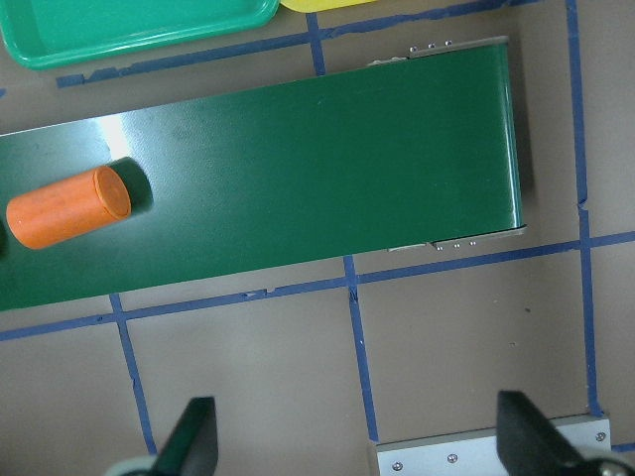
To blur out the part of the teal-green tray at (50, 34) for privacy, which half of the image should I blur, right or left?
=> left
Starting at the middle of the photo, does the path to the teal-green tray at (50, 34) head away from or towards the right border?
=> away from
